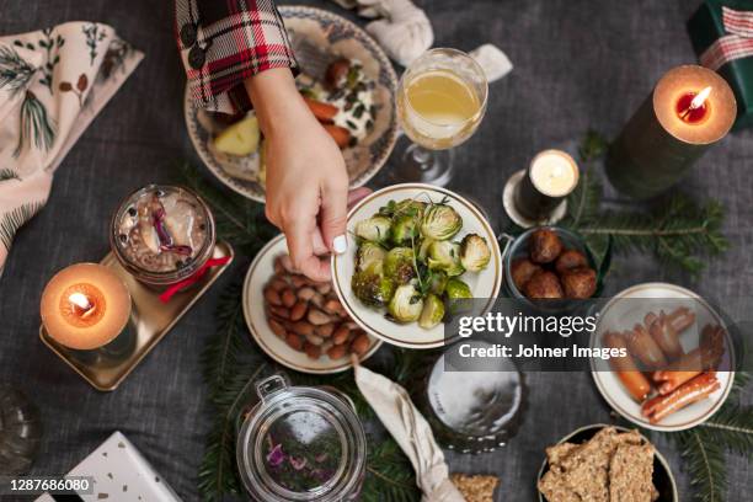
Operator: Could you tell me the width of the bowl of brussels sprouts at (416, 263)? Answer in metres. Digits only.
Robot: 0.18
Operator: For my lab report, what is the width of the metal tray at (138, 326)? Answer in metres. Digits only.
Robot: 0.12
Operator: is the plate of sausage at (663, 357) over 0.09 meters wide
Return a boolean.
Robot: true
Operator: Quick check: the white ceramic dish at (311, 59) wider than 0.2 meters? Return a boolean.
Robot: true
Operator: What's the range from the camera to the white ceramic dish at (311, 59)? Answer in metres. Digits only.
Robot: 1.36
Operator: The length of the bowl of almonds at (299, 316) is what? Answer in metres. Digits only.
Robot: 0.16
